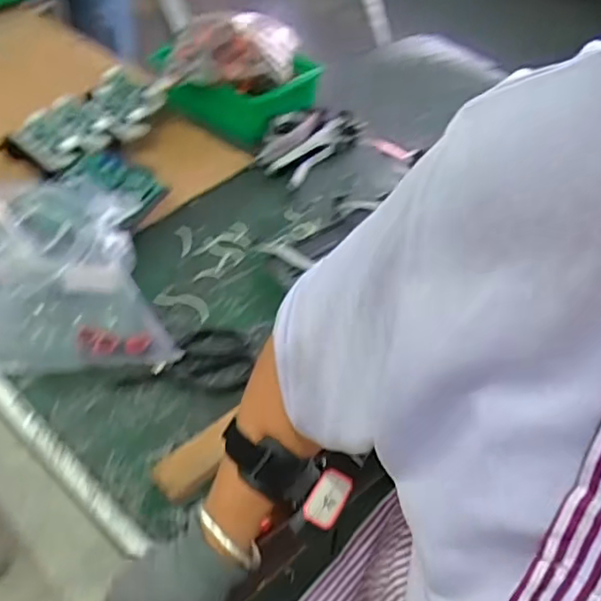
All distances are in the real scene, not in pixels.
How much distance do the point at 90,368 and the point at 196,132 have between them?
477 millimetres

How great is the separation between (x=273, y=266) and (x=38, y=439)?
1.120 ft

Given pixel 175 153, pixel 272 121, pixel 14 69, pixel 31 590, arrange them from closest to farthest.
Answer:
pixel 31 590, pixel 175 153, pixel 272 121, pixel 14 69

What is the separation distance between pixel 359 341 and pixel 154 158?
2.311 ft

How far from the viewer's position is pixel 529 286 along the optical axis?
194mm

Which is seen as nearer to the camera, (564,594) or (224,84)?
(564,594)

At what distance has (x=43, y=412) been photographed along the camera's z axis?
1.996ft

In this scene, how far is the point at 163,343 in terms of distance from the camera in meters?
0.65

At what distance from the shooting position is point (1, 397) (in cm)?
61.3

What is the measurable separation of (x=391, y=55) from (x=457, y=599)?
5.478 ft

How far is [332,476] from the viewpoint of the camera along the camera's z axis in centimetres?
41.2

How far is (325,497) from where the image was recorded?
0.41 m

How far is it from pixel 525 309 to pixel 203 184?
78.8cm

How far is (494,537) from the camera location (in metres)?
0.21

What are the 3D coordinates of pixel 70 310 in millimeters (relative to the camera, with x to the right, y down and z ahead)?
(-257, 13, 667)

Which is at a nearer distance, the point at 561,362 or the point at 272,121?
the point at 561,362

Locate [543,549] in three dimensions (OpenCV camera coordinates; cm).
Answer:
(7.7, 7.9, 18.9)

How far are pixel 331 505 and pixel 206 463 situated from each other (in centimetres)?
16.8

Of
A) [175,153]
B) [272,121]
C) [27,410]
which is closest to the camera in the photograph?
[27,410]

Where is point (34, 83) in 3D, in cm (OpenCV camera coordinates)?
(-51.8, -41.4, 121.0)

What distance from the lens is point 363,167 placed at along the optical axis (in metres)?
0.99

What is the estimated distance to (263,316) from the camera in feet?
2.37

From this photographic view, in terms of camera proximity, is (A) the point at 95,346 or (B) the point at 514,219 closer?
(B) the point at 514,219
